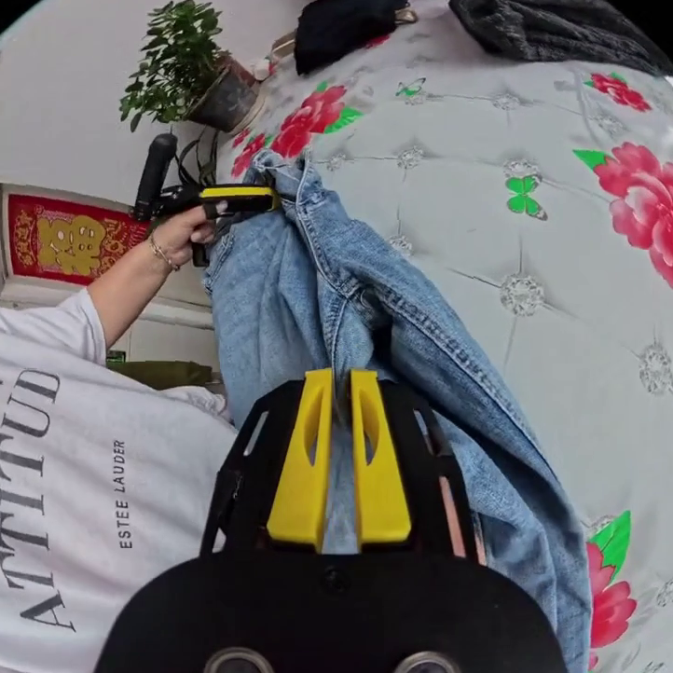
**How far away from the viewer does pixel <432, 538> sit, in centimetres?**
approx. 5.0 centimetres

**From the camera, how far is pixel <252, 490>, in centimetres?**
approx. 6.3 centimetres

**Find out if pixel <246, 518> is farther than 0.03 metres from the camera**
yes

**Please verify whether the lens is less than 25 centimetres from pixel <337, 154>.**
no

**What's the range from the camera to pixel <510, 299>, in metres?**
approx. 0.201 metres

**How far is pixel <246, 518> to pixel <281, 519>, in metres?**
approx. 0.009 metres

